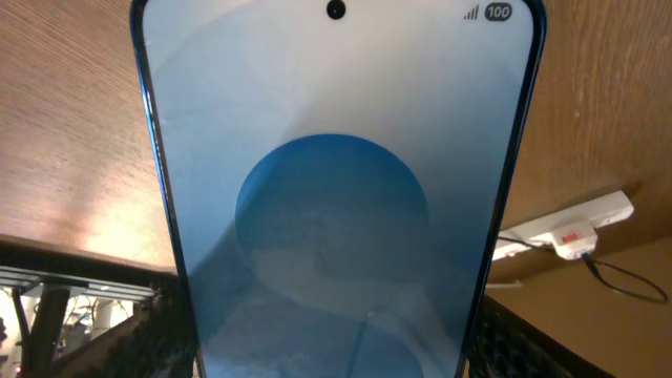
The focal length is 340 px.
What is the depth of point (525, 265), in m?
0.705
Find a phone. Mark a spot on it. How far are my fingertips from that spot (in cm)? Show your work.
Where the fingertips would meet: at (333, 310), depth ≈ 9.5 cm
Phone: at (337, 106), depth ≈ 6.6 cm
Forward = object depth − fingertip depth = 6.6 − 9.5 = -2.9 cm
Right of the fingertips ≈ 0.1 cm
Down from the fingertips ≈ -5.0 cm
Distance = √(forward² + right² + down²) = √((-2.9)² + 0.1² + (-5.0)²) = 5.8 cm
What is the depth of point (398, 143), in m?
0.068
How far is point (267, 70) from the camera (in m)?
0.064
